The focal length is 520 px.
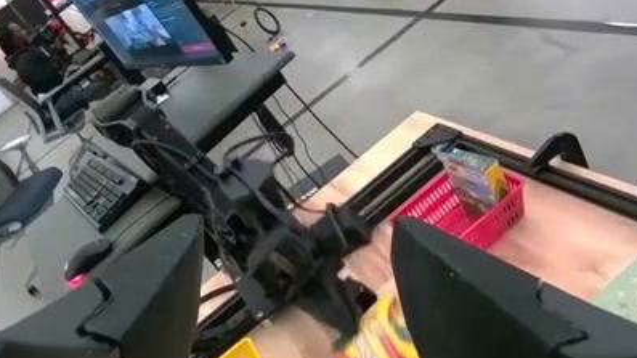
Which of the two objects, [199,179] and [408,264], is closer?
[408,264]

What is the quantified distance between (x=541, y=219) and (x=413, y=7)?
328.1 centimetres

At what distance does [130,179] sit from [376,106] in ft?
6.41

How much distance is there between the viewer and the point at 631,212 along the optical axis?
25.61 inches

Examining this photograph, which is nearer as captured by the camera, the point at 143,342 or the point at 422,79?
the point at 143,342

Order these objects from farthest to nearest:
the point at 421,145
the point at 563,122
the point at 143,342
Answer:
the point at 563,122 > the point at 421,145 > the point at 143,342

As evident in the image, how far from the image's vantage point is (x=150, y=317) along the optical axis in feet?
0.23

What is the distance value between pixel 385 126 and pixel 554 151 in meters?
2.04

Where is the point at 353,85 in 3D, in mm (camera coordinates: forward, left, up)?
(3273, -212, 580)

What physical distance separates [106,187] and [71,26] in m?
3.73

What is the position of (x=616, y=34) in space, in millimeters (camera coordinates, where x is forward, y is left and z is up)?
(2426, -1296, 637)

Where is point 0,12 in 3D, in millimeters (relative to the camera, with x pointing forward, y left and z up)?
(4260, 2841, 1494)

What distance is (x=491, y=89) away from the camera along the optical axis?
2.57 meters

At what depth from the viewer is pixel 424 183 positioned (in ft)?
2.84

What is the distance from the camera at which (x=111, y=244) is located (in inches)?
42.10

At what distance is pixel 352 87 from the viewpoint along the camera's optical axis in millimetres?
3267

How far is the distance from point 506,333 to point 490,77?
9.059 ft

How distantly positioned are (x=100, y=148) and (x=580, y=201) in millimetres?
1246

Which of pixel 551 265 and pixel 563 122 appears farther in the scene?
pixel 563 122

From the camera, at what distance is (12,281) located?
325.5 centimetres

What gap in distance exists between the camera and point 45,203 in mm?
2739

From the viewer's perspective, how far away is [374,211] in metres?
0.85

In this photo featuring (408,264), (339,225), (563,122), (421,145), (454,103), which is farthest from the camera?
(454,103)
